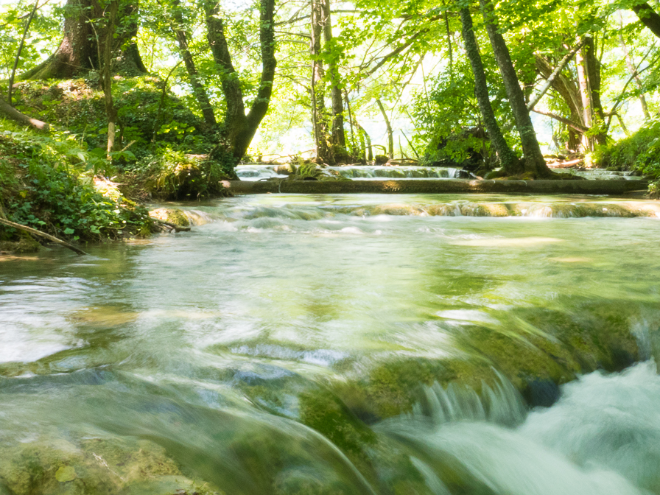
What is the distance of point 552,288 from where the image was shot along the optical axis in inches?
178

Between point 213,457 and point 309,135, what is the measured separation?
35.4m

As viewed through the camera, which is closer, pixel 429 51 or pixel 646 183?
pixel 646 183

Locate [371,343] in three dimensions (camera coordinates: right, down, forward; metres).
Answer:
(0.22, 0.50, 3.26)

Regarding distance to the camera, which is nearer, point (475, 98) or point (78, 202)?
point (78, 202)

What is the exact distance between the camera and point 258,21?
14834 mm

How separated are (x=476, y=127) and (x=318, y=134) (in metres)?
5.41

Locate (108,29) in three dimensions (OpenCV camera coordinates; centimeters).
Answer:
(-333, -331, 998)

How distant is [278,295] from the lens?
4556mm

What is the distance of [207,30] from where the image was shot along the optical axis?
14.0 metres

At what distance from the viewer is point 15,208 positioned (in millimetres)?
6874

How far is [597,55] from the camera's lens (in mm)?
27086

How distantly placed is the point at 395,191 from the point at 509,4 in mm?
4797

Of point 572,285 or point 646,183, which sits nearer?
point 572,285

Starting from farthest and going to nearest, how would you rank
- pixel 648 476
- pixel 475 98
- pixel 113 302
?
pixel 475 98 → pixel 113 302 → pixel 648 476

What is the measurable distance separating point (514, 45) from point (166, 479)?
19882mm

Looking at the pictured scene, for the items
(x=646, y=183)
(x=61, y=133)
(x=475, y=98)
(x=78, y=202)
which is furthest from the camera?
(x=475, y=98)

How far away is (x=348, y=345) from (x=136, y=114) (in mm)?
13204

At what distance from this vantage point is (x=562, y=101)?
2530 cm

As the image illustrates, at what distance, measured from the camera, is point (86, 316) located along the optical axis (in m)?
3.83

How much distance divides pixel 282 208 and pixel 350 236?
7.66 feet

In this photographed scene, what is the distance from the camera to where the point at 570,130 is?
1013 inches

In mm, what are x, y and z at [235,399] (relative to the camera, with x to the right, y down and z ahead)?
(-362, 592, 2503)
